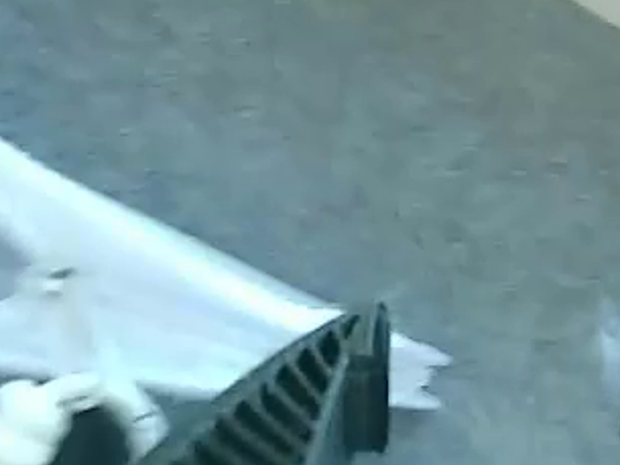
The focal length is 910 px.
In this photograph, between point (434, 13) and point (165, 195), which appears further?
point (434, 13)

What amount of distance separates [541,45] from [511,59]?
25 mm

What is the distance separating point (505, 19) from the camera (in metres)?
0.521

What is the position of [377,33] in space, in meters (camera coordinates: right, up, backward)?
(0.037, 0.112, -0.510)

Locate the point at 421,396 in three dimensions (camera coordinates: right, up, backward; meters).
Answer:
(0.041, -0.061, -0.343)

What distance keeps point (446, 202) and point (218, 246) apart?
0.102m

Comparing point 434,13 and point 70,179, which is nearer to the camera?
point 70,179

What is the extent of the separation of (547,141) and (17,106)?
256mm

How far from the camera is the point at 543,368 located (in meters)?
0.352

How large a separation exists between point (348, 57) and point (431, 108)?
60 millimetres

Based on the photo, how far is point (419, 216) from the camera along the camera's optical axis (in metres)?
0.409

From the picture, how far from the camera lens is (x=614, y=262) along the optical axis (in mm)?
389

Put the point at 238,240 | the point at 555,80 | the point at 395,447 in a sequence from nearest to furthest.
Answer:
the point at 395,447, the point at 238,240, the point at 555,80

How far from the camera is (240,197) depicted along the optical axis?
16.45 inches

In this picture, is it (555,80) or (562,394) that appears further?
(555,80)

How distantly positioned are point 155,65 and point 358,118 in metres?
0.110

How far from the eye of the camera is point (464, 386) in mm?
346

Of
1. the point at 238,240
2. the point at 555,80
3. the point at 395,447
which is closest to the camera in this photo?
the point at 395,447

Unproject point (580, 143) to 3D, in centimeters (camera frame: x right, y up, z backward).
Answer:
(13.5, 4.4, -44.4)

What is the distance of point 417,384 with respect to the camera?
13.57 inches

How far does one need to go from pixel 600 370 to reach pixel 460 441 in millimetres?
65

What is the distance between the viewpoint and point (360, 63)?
0.489m

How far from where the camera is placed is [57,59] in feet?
1.599
